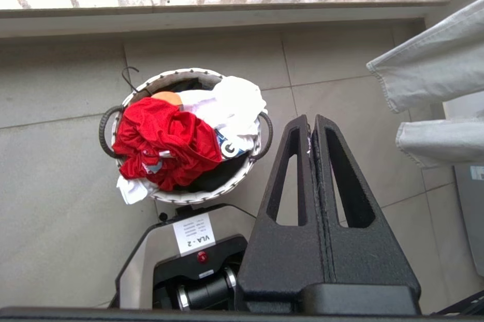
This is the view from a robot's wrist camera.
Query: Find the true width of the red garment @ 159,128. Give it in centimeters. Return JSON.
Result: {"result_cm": 25.3}
